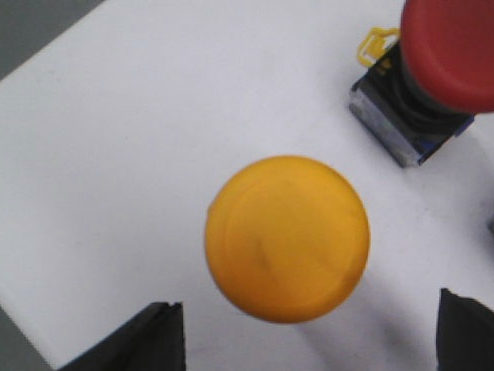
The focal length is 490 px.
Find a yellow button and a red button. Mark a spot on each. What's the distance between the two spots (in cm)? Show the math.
Yellow button: at (287, 226), depth ≈ 11.1 cm
Red button: at (479, 54), depth ≈ 11.4 cm
Gap in the image plane ≈ 5.9 cm
Depth gap = 11.4 - 11.1 = 0.3 cm
Distance = sqrt(gap in the image plane^2 + depth gap^2) = sqrt(5.9^2 + 0.3^2) = 5.9 cm
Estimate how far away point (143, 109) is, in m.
0.184
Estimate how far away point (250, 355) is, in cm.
18.1
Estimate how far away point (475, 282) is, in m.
0.189
